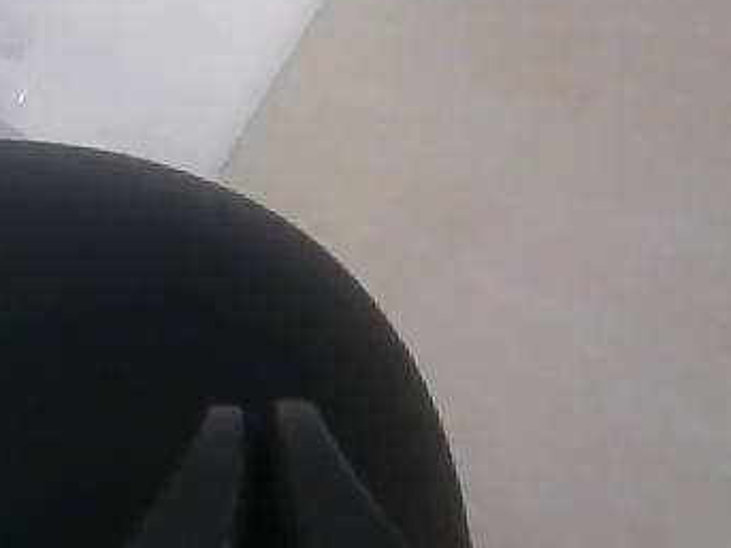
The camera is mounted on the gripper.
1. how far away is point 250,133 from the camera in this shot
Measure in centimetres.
103.3 centimetres
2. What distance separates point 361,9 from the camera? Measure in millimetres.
1024 millimetres
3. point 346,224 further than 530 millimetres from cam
Yes
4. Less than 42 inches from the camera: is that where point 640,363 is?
Yes
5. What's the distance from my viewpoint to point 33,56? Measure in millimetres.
883 millimetres
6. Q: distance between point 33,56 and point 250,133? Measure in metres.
0.236 metres
